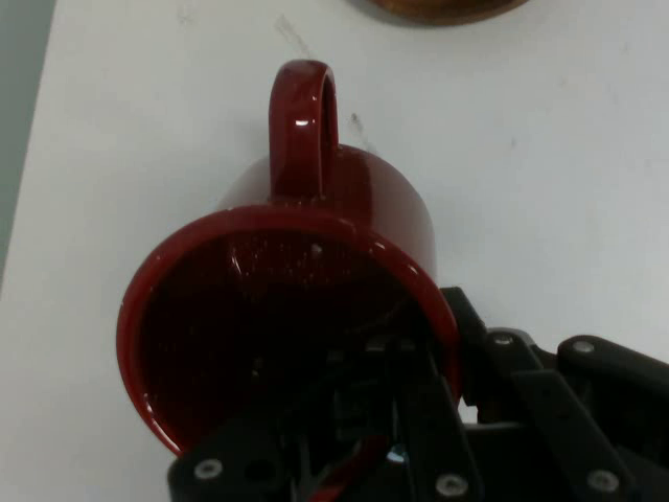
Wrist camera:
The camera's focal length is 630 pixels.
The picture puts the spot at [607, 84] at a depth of 29.9 cm.
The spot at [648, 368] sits 13.8 cm from the camera.
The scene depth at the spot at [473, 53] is 30.8 cm.
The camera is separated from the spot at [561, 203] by 29.9 cm.
